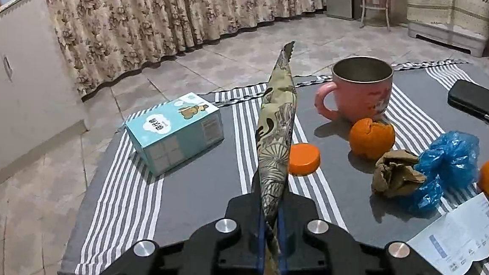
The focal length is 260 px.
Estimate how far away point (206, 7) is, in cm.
216.0
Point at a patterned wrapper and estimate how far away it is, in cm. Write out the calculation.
Pixel: (277, 139)
Endpoints: (256, 145), (289, 149)
Apparent size = sqrt((289 - 256)**2 + (149 - 145)**2) = 33 px
True size ~ 1.4 cm
Depth = focal length * true size / apparent size = 260 * 1.4 / 33 = 11.0 cm
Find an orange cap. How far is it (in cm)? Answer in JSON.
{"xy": [305, 159], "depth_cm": 26.7}
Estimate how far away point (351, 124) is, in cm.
32.4
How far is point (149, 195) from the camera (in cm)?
25.1
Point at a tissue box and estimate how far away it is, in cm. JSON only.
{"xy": [176, 130], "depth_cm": 27.8}
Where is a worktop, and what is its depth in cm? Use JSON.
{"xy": [203, 181], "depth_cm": 26.9}
